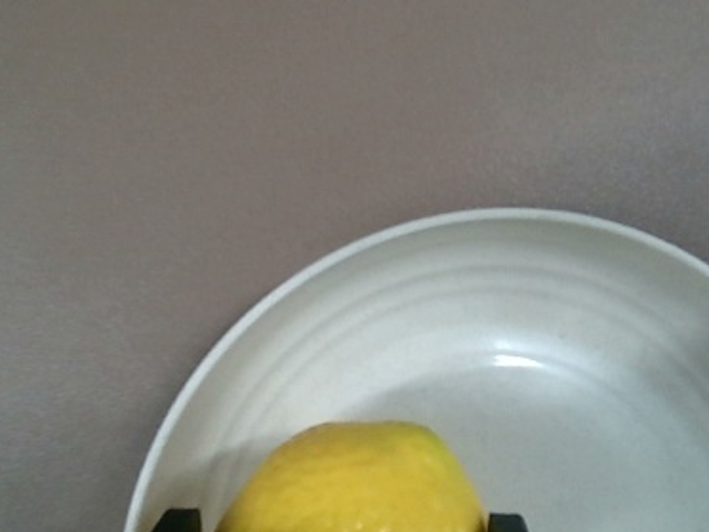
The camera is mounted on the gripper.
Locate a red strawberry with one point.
not in this picture
